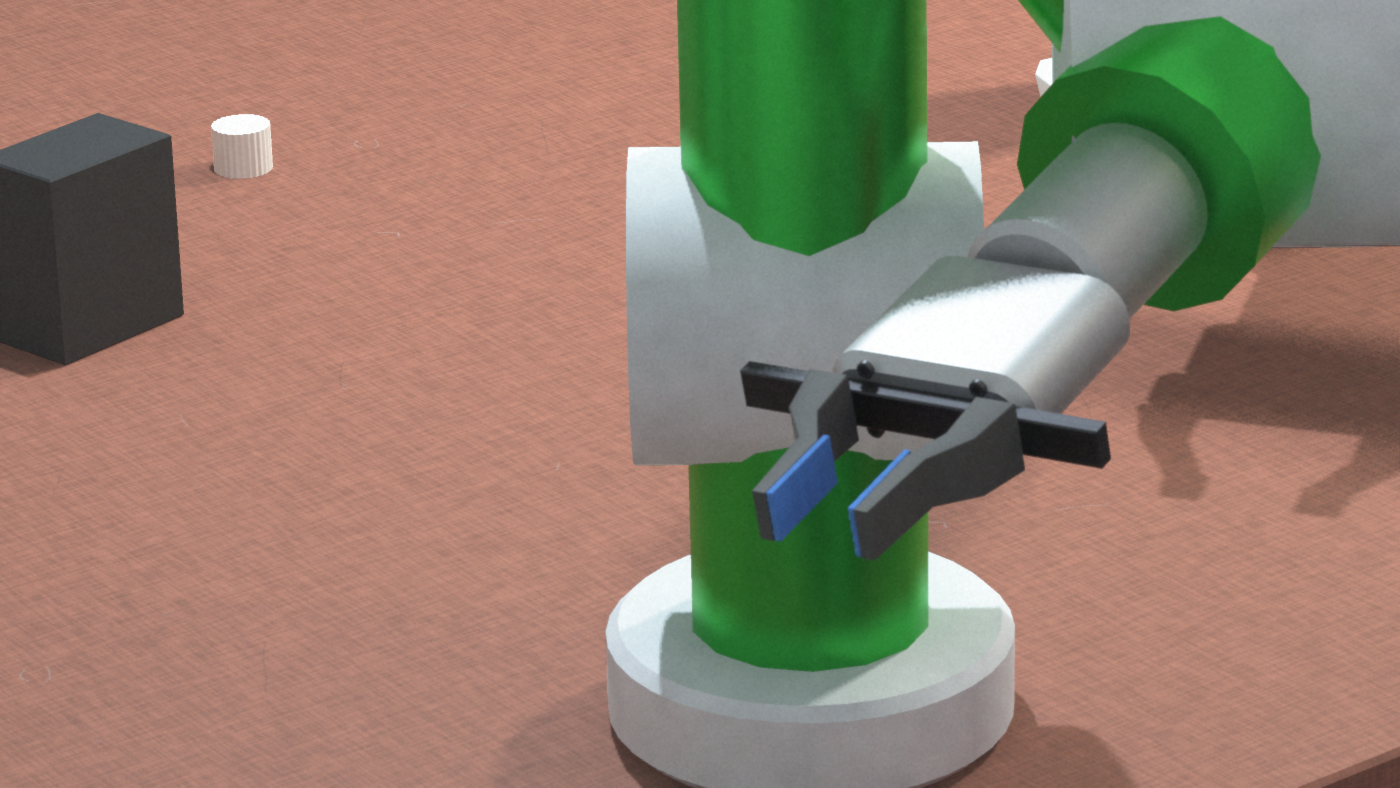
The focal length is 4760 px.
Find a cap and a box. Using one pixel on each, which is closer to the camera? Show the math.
Cap: pixel (242, 146), depth ~ 200.4 cm
Box: pixel (87, 238), depth ~ 182.1 cm
Depths: 182.1 < 200.4
Closer: box
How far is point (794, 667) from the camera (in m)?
1.502
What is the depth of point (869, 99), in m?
1.434
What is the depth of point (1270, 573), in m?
1.639
